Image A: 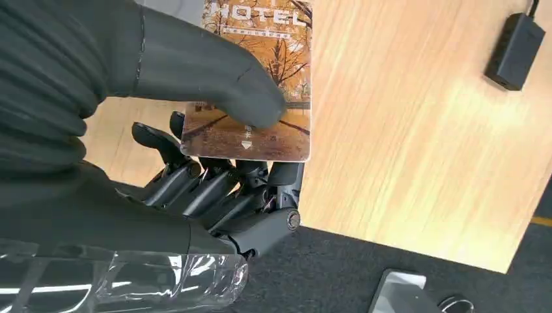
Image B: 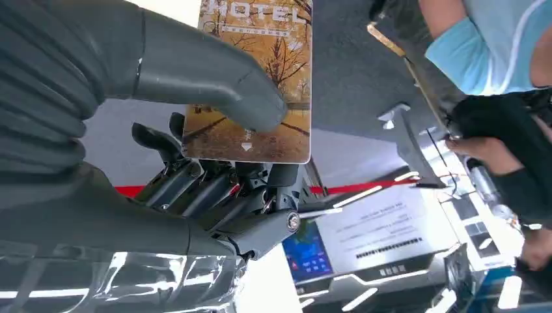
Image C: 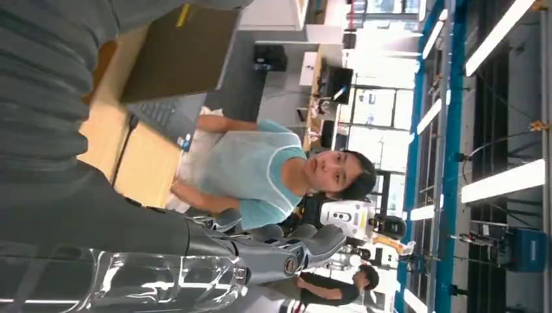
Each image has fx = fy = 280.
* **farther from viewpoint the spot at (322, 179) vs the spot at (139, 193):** spot at (322, 179)
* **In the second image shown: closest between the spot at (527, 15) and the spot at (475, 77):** spot at (527, 15)
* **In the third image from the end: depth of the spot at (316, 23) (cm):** 22.1
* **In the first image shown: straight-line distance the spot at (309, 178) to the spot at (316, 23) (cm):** 12.6
